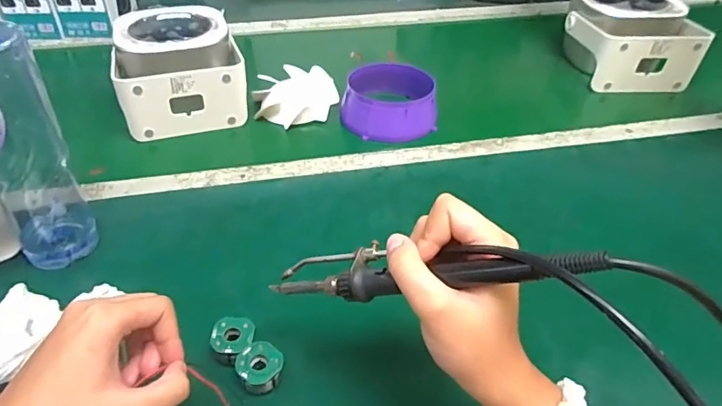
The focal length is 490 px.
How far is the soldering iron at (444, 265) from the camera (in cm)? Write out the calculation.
Edges: (276, 293), (603, 253)
Real size across the line of sight ≈ 18.7 cm
Size in pixels = √((603 − 276)² + (293 − 253)²) = 329 px
Distance = focal length × real size / size in pixels = 490 × 18.7 / 329 = 27.9 cm
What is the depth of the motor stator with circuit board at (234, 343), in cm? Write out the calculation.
Edges: (231, 316), (231, 365)
Real size across the line of sight ≈ 3.6 cm
Size in pixels = 365 − 316 = 49 px
Distance = focal length × real size / size in pixels = 490 × 3.6 / 49 = 36.0 cm
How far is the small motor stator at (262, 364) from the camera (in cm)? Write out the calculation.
Edges: (259, 341), (259, 394)
Real size across the line of sight ≈ 3.8 cm
Size in pixels = 394 − 341 = 53 px
Distance = focal length × real size / size in pixels = 490 × 3.8 / 53 = 35.1 cm
